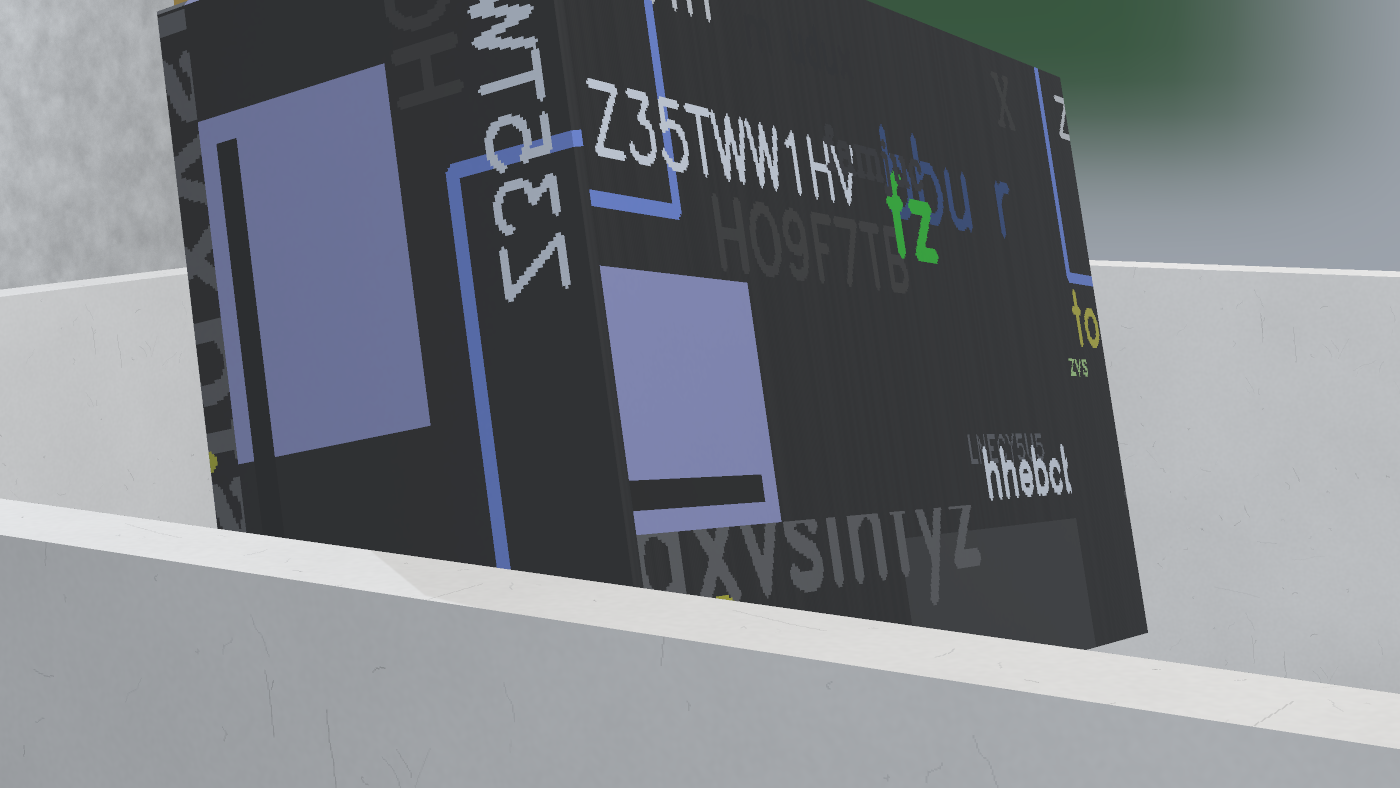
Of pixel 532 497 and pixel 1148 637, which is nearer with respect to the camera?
pixel 532 497

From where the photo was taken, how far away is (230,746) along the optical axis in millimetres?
182

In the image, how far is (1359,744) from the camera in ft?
0.423

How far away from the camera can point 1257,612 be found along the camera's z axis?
1.409 feet

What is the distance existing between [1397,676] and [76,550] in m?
0.304

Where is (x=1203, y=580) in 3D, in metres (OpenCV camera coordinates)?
(0.106, 0.039, 0.435)

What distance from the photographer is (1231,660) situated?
1.424 feet

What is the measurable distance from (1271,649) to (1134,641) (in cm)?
3.0

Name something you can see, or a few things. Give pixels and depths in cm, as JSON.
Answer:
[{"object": "box", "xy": [654, 302], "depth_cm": 24.2}]

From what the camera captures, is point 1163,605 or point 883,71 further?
point 1163,605

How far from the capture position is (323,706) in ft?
0.575

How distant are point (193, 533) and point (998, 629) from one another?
0.500ft

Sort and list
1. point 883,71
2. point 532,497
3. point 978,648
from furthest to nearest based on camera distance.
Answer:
point 883,71
point 532,497
point 978,648

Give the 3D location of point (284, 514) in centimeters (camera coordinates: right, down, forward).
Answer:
(-5.1, 1.5, 25.5)

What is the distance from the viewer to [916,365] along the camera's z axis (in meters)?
0.303

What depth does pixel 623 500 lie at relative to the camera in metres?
0.230

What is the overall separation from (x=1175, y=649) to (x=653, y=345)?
234 mm

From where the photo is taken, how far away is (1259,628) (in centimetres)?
43.0
